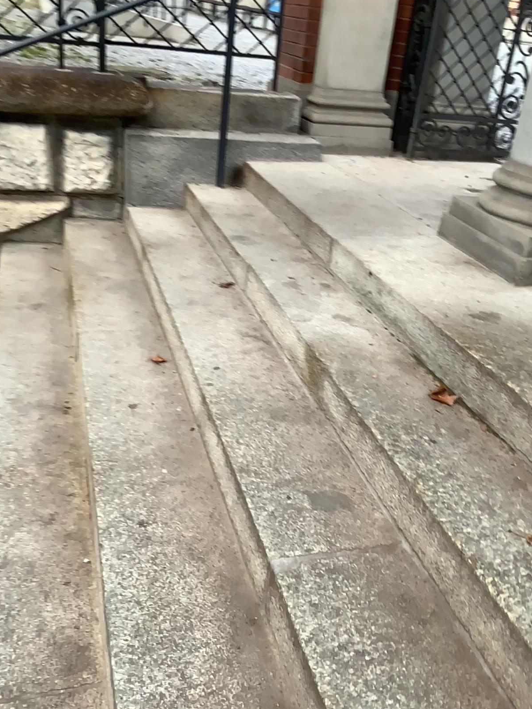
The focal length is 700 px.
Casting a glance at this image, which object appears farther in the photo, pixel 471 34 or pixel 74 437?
pixel 471 34

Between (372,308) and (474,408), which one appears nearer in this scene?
(474,408)

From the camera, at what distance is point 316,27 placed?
4.15 metres

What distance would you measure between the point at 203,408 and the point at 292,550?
676mm

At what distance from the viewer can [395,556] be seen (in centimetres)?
155

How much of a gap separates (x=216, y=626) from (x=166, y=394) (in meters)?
0.98

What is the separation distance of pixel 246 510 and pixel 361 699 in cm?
57

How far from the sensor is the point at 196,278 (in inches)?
117

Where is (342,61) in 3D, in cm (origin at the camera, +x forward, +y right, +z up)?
(416, 46, 175)

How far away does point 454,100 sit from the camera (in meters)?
4.42

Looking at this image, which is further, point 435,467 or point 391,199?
point 391,199

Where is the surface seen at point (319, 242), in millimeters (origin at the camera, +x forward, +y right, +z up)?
(2938, 223, 469)

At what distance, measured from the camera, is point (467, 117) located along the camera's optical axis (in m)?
4.50

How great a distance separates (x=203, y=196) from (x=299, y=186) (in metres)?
0.51

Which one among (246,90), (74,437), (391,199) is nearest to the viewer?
(74,437)

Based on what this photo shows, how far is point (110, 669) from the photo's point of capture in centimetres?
141

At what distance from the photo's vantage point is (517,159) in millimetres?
2469

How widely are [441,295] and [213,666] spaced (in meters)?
1.36

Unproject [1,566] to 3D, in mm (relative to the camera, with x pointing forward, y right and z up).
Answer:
(1796, -668, -537)

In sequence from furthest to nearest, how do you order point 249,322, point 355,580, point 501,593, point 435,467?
point 249,322
point 435,467
point 355,580
point 501,593

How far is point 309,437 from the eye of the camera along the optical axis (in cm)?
195

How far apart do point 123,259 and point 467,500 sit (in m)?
2.38

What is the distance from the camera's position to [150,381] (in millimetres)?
2420
